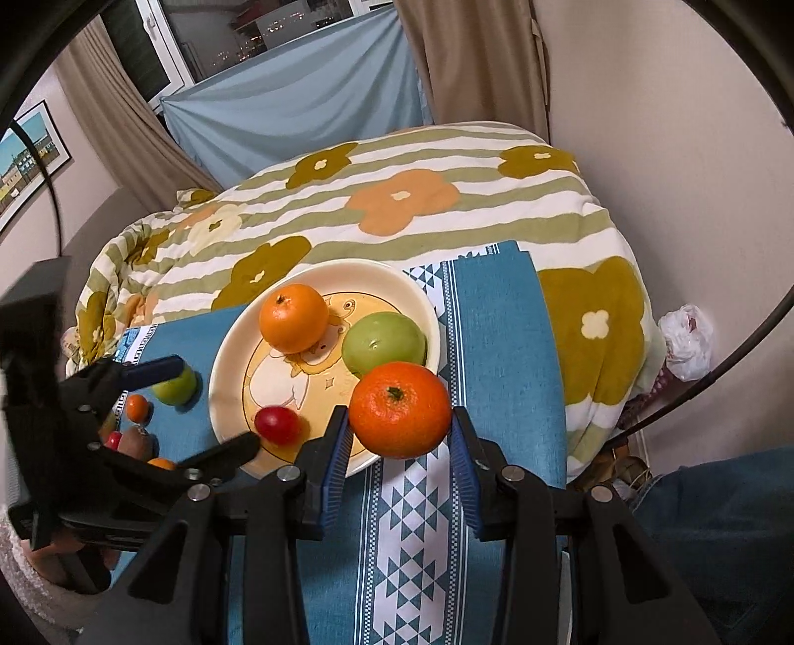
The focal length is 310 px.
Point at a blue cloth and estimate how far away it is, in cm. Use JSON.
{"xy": [346, 81], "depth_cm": 98.7}
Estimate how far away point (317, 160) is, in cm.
97.0
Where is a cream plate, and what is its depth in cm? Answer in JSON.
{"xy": [252, 377], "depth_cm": 25.9}
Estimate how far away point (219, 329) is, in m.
0.33
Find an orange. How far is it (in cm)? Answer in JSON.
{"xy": [401, 411], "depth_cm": 10.1}
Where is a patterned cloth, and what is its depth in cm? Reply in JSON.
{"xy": [415, 198], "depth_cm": 69.2}
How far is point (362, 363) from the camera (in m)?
0.19
